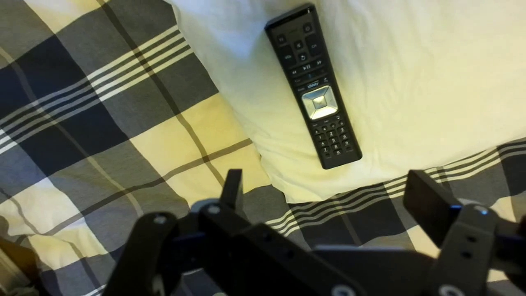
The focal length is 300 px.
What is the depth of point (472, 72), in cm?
30.6
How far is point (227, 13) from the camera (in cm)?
29.7
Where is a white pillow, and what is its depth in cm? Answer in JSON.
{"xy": [428, 56], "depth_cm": 30.1}
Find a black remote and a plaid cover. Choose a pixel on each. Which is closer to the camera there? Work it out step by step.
Black remote: pixel (293, 30), depth ≈ 28.8 cm
Plaid cover: pixel (125, 141), depth ≈ 43.3 cm
Compare the depths: 28.8 < 43.3
Answer: black remote
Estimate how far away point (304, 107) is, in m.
0.327
